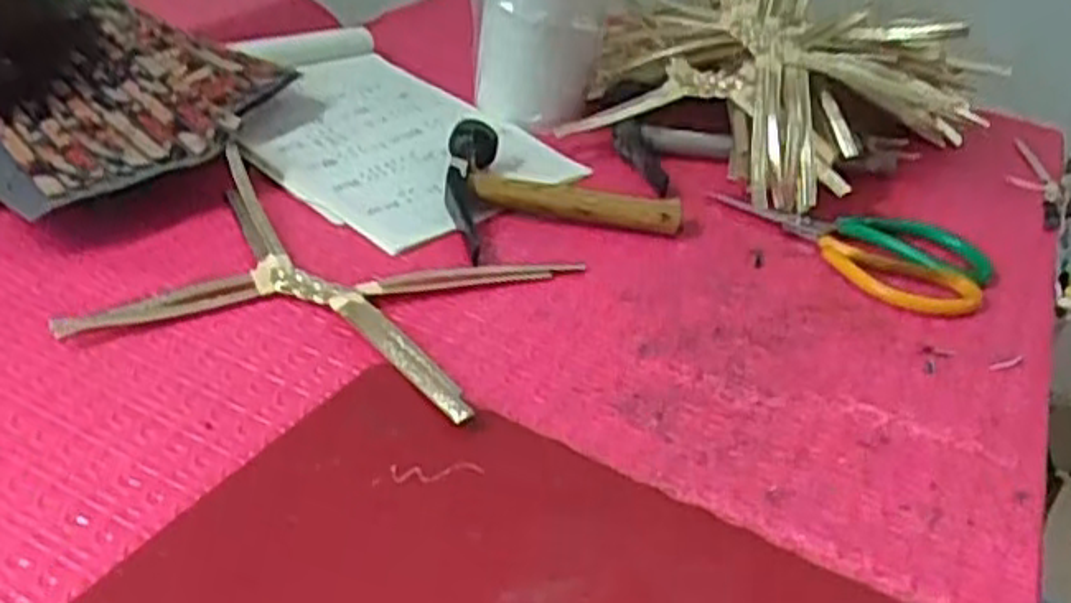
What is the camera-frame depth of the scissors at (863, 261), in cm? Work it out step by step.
Opposite edges: (708, 195), (992, 276)
Real size across the line of sight ~ 19.3 cm
Size in the image = sqrt((992 - 708)**2 + (276 - 195)**2) = 295 px
Focal length ~ 990 px
Distance from the camera = focal length * real size / size in the image = 990 * 19.3 / 295 = 64.8 cm
